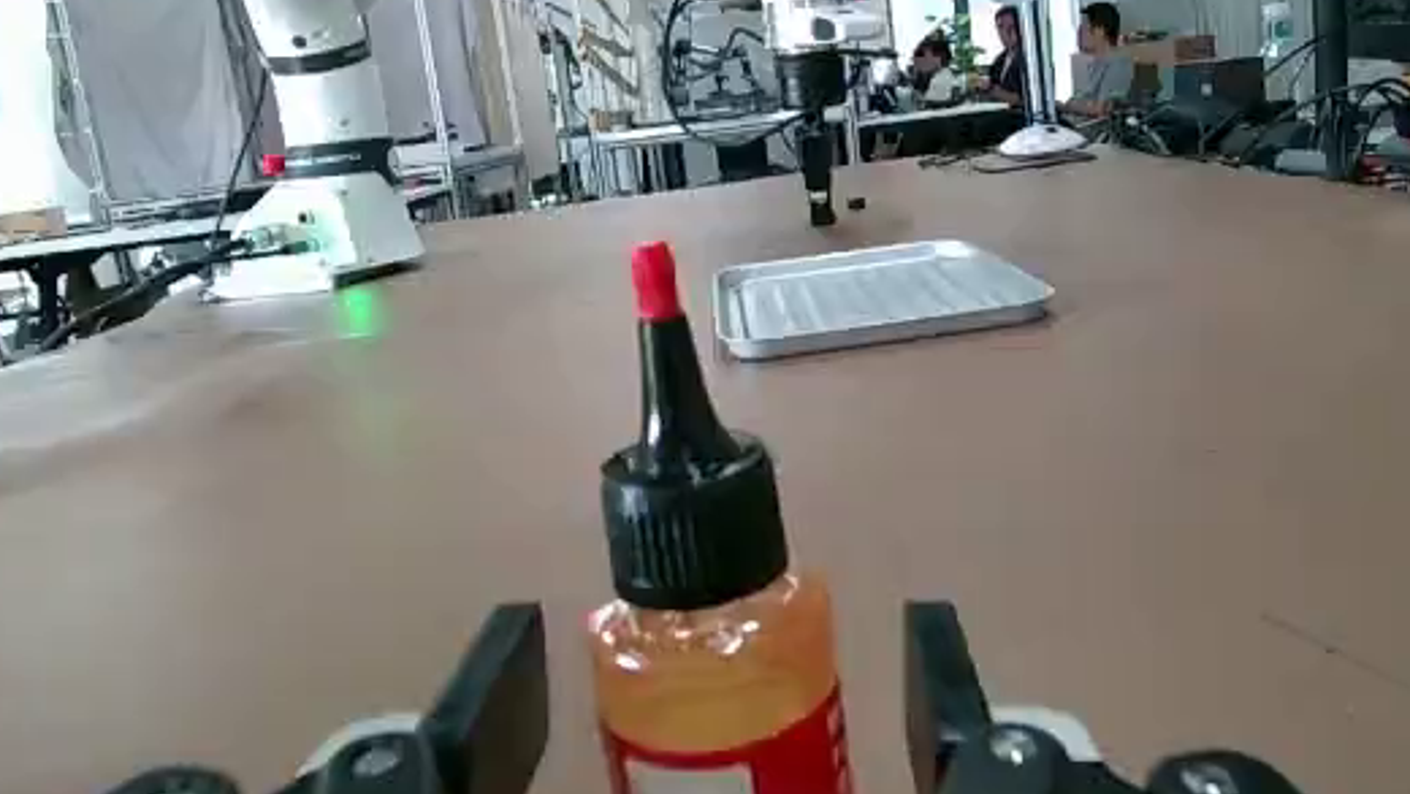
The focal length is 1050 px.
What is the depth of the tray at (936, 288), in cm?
67.3
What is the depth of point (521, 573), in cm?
34.7
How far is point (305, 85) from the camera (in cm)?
111.1
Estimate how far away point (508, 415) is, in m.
0.540
